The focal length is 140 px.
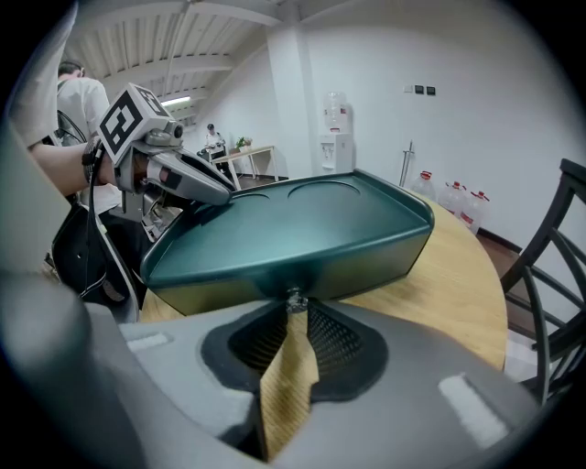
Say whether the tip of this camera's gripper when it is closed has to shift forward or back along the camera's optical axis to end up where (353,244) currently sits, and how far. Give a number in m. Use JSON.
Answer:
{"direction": "back", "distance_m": 0.022}

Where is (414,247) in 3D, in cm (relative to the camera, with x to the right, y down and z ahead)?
(10.9, 1.4, 10.6)

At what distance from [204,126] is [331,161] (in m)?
5.01

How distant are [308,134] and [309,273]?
1958mm

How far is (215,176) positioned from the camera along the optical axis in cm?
17.4

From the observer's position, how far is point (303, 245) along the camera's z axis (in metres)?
0.10

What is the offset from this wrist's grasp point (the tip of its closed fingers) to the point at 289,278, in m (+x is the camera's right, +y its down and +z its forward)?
(0.001, -0.017, -0.002)

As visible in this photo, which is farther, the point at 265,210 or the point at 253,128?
the point at 253,128

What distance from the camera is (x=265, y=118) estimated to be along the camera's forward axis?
2036 millimetres

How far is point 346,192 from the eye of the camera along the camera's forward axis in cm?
14.1

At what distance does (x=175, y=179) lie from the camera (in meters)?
0.12

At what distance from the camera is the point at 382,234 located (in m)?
0.09

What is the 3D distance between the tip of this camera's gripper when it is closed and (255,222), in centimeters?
7.1

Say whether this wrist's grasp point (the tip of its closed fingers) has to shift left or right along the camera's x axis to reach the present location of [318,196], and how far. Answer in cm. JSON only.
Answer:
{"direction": "right", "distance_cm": 3.0}

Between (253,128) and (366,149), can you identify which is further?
(253,128)

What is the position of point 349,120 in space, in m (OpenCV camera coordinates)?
(0.609, -1.308, 1.289)

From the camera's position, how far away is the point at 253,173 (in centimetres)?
323.2

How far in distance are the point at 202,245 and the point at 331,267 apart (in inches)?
4.17

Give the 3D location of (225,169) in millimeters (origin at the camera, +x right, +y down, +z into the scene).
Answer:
(-1796, -1612, 3082)

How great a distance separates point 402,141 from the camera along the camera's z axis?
3.558 feet

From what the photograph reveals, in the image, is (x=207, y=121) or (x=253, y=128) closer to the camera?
(x=253, y=128)

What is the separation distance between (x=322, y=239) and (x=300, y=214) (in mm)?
31

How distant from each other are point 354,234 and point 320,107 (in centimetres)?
205.0

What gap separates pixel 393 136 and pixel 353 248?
1772 millimetres

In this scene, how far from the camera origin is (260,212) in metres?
0.13

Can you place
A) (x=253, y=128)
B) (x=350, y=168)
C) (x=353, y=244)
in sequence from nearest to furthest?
1. (x=353, y=244)
2. (x=350, y=168)
3. (x=253, y=128)

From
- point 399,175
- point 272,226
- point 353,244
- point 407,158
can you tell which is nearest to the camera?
point 353,244
